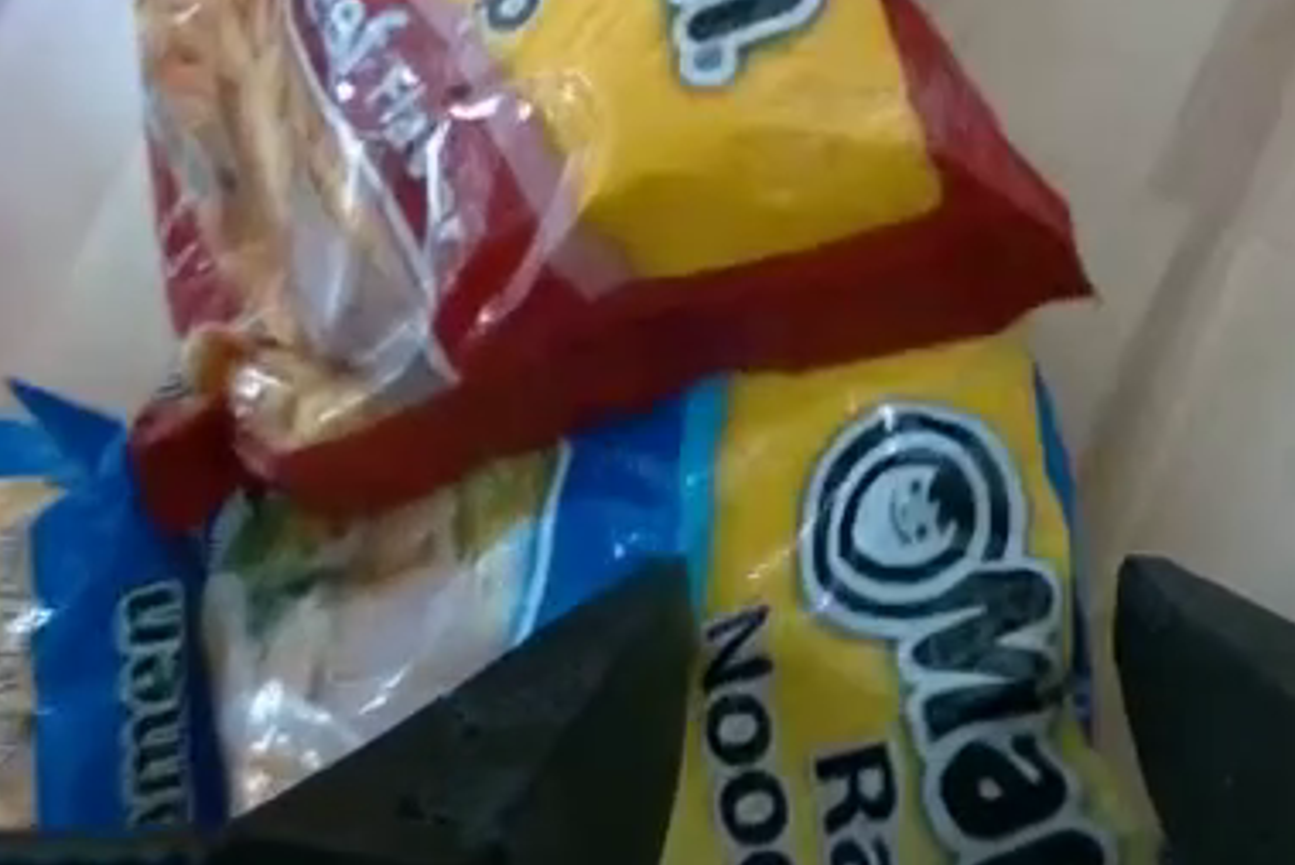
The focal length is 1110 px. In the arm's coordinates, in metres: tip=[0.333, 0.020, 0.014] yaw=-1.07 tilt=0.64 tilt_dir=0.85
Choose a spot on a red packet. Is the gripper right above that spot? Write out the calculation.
Red packet: pixel (558, 94)
Spot straight below the gripper: (907, 603)
Error right in the picture ≈ -0.030 m
Error up in the picture ≈ 0.048 m
Picture right, in the arm's axes = (cos(yaw), sin(yaw)) = (cos(-1.07), sin(-1.07)) = (0.480, -0.877)
Picture up, in the arm's axes = (-sin(yaw), cos(yaw)) = (0.877, 0.480)
Move = error right × picture right + error up × picture up = -0.030 × (0.480, -0.877) + 0.048 × (0.877, 0.480) = (0.028, 0.049) m
Target = tip + move = (0.333, 0.020) + (0.028, 0.049) = (0.361, 0.069) m
Distance to move = √(0.028² + 0.049²) = 0.056 m
Lined up (within 0.02 m)? 0.056 ≥ 0.02, so no
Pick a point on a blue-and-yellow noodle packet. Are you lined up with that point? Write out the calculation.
Blue-and-yellow noodle packet: pixel (896, 709)
Spot straight below the gripper: (907, 603)
Error right in the picture ≈ 0.001 m
Error up in the picture ≈ -0.009 m
Picture right, in the arm's axes = (cos(yaw), sin(yaw)) = (cos(-1.07), sin(-1.07)) = (0.480, -0.877)
Picture up, in the arm's axes = (-sin(yaw), cos(yaw)) = (0.877, 0.480)
Move = error right × picture right + error up × picture up = 0.001 × (0.480, -0.877) + (-0.009) × (0.877, 0.480) = (-0.007, -0.005) m
Target = tip + move = (0.333, 0.020) + (-0.007, -0.005) = (0.326, 0.015) m
Distance to move = √((-0.007)² + (-0.005)²) = 0.009 m
Lined up (within 0.02 m)? 0.009 < 0.02, so yes
